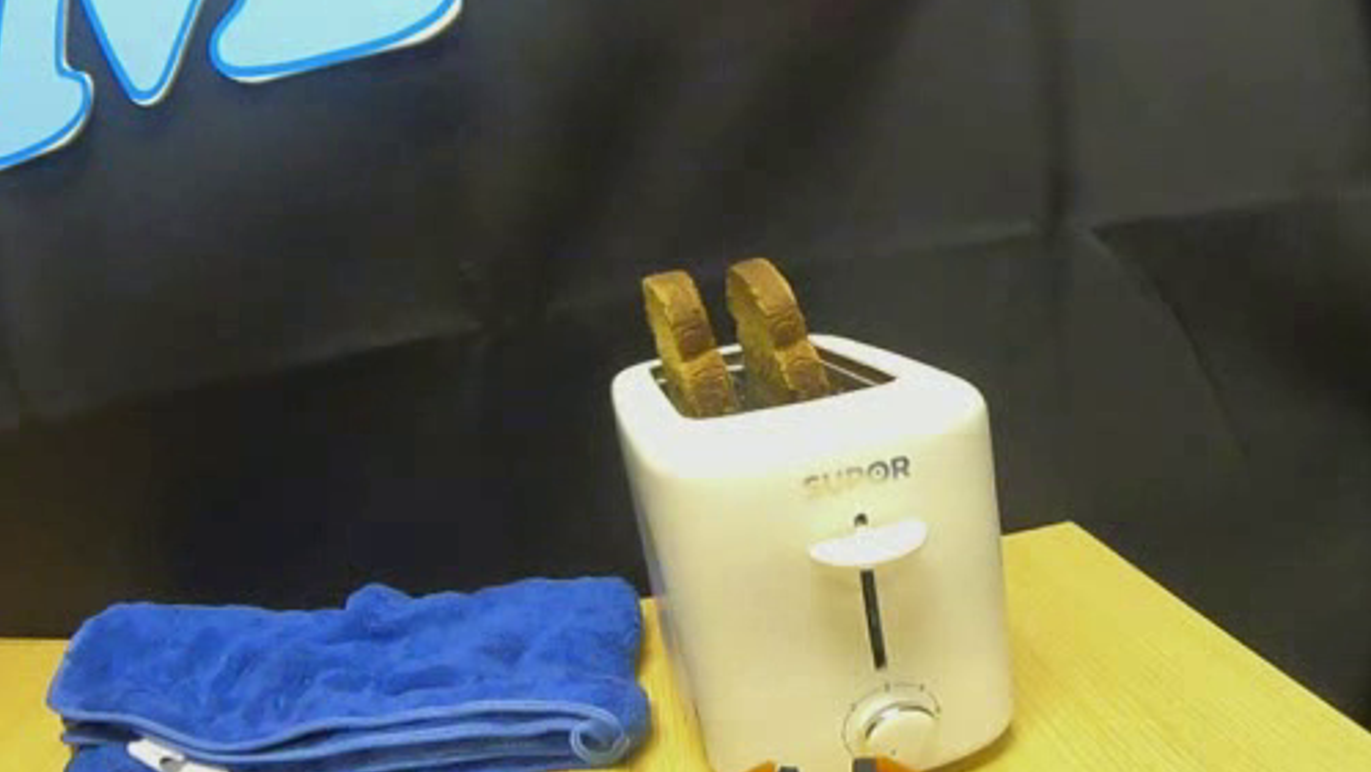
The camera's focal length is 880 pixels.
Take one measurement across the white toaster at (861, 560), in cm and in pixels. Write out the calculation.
True size ≈ 12.3 cm
Edge pixels: (654, 591), (999, 541)
Size in the image = √((999 − 654)² + (591 − 541)²) = 349 px
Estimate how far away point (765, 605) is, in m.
0.284
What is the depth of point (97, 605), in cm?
43.0
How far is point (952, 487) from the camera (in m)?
0.293
